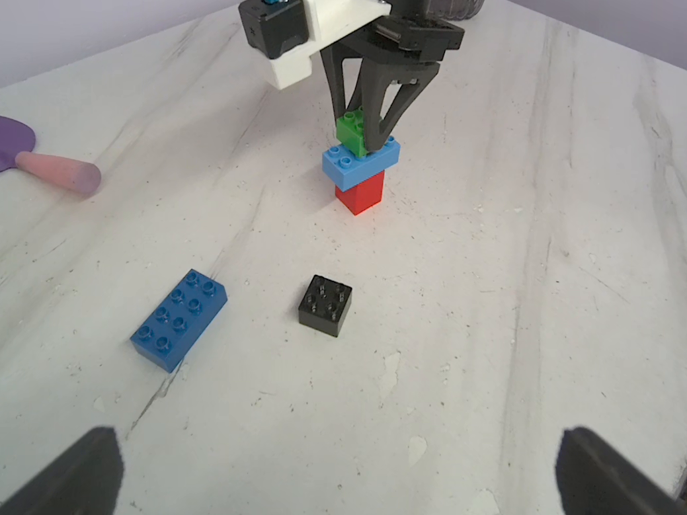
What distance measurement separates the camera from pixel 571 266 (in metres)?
0.391

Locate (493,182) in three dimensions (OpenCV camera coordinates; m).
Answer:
(0.154, -0.074, 0.450)

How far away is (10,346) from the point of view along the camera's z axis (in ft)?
1.091

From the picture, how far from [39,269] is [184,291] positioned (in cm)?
13.4

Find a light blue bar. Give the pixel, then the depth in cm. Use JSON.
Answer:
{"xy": [356, 162], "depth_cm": 37.6}

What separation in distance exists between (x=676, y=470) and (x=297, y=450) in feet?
0.797

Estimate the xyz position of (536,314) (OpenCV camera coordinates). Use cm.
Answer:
(15.4, 4.1, 36.2)

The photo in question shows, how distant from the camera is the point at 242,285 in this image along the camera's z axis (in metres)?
0.368

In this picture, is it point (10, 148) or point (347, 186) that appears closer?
point (347, 186)

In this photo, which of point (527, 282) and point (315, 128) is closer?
point (527, 282)

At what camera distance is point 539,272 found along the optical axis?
386 millimetres

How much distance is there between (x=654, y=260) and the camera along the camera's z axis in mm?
398

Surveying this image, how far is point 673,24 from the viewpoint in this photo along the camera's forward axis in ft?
2.057

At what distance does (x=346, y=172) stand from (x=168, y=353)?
187 mm

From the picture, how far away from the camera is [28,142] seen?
1.473 ft

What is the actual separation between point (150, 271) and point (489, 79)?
0.461m

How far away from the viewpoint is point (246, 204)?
419 mm

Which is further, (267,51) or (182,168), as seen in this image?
(182,168)
